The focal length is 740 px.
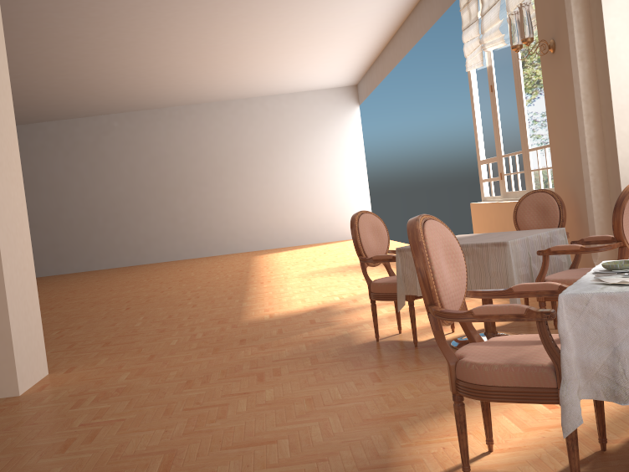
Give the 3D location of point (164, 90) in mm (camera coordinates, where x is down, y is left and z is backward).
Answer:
(-3302, 3418, -16712)

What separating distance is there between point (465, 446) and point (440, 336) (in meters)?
0.39

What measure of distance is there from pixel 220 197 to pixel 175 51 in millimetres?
6755

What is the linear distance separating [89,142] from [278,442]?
17157 mm

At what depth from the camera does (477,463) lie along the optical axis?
2763mm

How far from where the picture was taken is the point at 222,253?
19420 millimetres

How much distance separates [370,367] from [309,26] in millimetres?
9075

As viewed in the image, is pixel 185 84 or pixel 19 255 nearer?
pixel 19 255

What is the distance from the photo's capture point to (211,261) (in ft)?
56.2

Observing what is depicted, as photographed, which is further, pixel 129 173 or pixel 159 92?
pixel 129 173

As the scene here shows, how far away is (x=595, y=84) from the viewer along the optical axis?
5215 mm

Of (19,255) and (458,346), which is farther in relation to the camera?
(19,255)

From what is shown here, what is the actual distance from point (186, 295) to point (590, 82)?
6.36 meters

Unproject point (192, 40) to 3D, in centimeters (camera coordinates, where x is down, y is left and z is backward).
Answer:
(-328, 205, -1237)

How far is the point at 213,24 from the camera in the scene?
1153 cm

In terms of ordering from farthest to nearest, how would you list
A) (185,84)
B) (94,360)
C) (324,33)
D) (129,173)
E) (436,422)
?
(129,173), (185,84), (324,33), (94,360), (436,422)

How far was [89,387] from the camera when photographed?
4820 mm

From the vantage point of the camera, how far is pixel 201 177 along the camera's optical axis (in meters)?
19.3

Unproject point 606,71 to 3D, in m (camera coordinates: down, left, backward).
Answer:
(-1.10, -1.95, -5.06)

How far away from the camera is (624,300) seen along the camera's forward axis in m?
2.07

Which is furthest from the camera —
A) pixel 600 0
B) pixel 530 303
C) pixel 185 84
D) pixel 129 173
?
pixel 129 173

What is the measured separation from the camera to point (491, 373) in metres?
2.44

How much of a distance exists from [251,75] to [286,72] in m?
0.79
